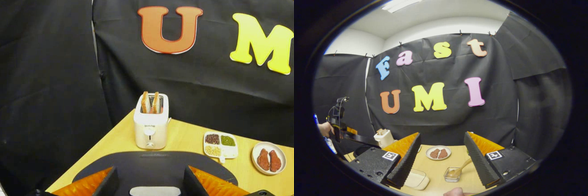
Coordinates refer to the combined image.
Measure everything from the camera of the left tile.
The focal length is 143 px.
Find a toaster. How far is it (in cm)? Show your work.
Position in the image: (151, 121)
Endpoints: (134, 122), (168, 120)
Size in the image = sqrt((168 - 134)^2 + (122 - 120)^2) = 34 px
Real size ≈ 11.2 cm
Depth = focal length * real size / size in the image = 143 * 11.2 / 34 = 47.1 cm
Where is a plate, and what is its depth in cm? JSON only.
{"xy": [269, 158], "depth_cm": 43.3}
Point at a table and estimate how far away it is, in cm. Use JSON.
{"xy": [184, 140], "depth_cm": 57.3}
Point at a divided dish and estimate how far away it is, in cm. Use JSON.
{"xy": [220, 145], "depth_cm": 52.6}
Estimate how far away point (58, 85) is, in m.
0.64
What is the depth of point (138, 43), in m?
0.66
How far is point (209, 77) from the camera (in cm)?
63.5
